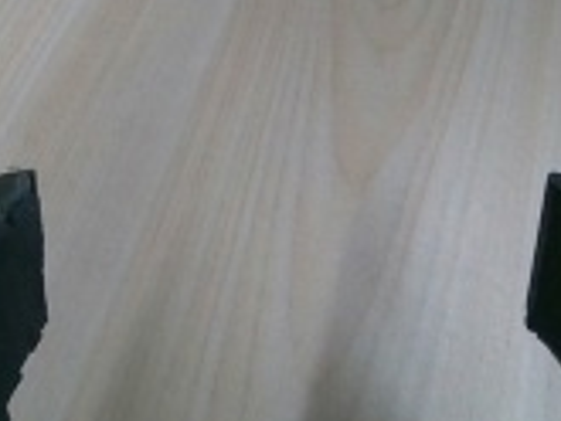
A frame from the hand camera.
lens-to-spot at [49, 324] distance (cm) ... 13.0
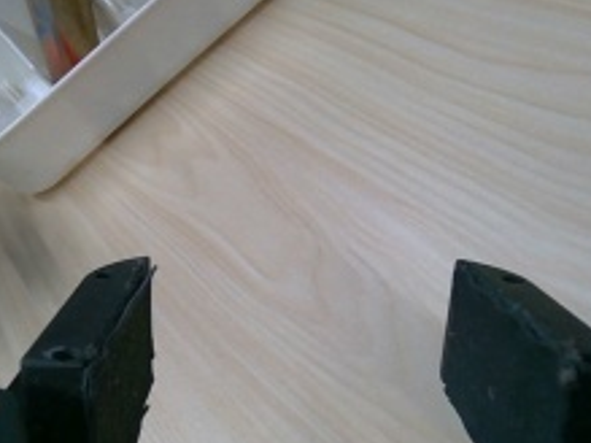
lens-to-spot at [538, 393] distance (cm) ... 7.6
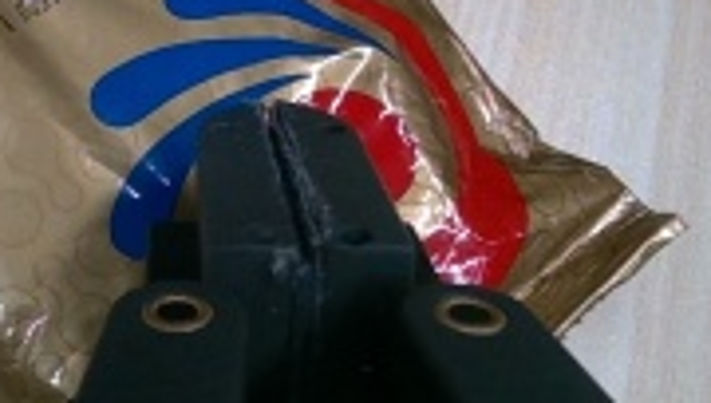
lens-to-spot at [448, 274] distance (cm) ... 10.1
